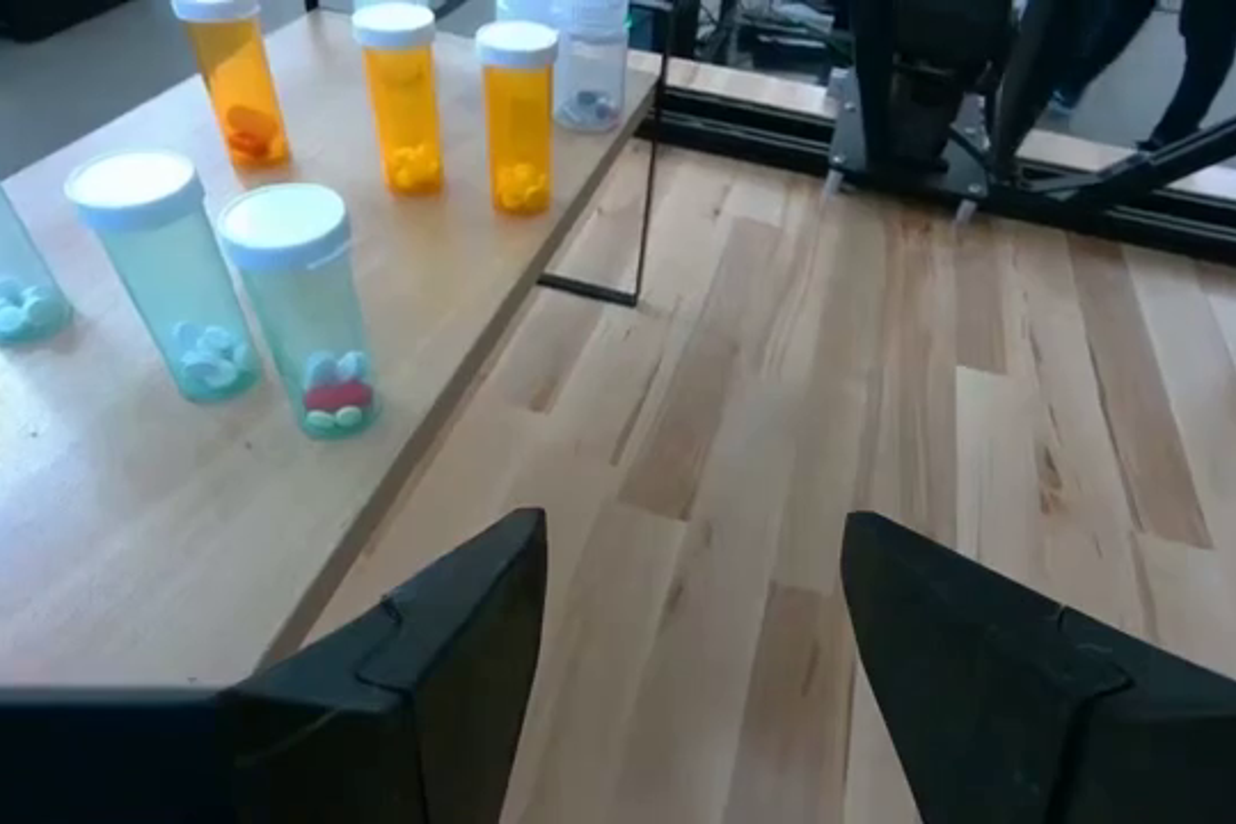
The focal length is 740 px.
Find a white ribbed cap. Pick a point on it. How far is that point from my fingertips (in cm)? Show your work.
Where the fingertips would meet: pixel (709, 547), depth ≈ 11.0 cm
White ribbed cap: pixel (516, 44), depth ≈ 23.8 cm
Ahead = object depth − fingertip depth = 23.8 − 11.0 = 12.8 cm
Right of the fingertips ≈ -5.0 cm
Down from the fingertips ≈ -13.9 cm
Straight-line distance = √(ahead² + right² + down²) = √(12.8² + (-5.0)² + (-13.9)²) = 19.5 cm
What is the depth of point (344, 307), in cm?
17.4
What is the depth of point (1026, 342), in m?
0.486
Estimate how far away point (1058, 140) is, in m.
0.650
